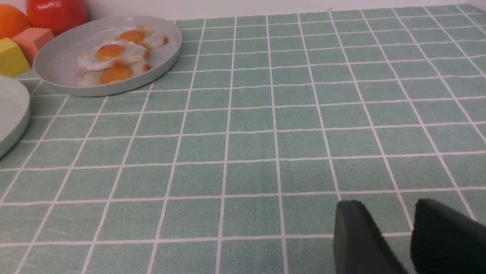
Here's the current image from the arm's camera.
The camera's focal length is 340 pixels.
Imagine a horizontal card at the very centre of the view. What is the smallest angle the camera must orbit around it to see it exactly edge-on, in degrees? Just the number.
42

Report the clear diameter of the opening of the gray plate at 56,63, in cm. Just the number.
17.5

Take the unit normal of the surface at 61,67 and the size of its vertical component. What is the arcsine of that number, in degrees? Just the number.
83

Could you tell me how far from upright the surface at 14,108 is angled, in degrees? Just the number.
81

